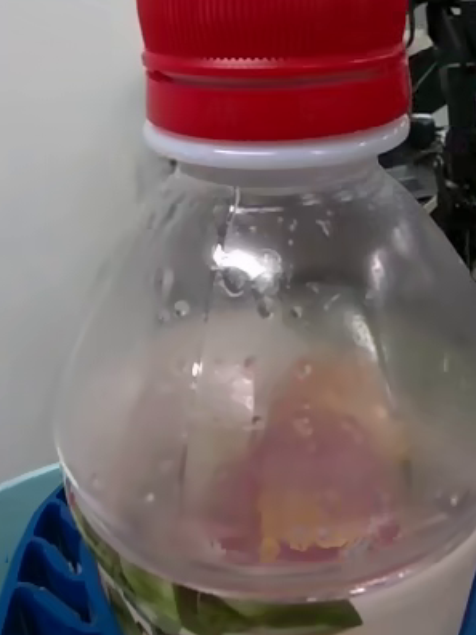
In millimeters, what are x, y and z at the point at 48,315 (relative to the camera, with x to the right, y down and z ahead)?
(-475, -9, 1631)

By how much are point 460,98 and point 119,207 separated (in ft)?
4.173

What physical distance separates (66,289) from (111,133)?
0.425m

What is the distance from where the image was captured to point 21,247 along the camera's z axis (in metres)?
1.524

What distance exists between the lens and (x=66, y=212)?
5.252ft

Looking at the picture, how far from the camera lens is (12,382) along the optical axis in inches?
62.39

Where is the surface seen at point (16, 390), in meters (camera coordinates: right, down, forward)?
(-0.540, 0.175, 1.604)

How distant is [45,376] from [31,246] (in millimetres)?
343

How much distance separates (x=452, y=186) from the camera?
2.082 feet

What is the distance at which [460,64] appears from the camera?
1.890 feet

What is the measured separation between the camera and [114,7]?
1.581m

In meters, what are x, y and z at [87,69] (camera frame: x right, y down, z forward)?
(-0.379, -0.622, 1.556)

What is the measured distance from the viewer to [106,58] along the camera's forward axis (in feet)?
5.224

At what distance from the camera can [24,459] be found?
1.671 m

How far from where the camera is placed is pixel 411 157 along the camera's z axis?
1685 millimetres
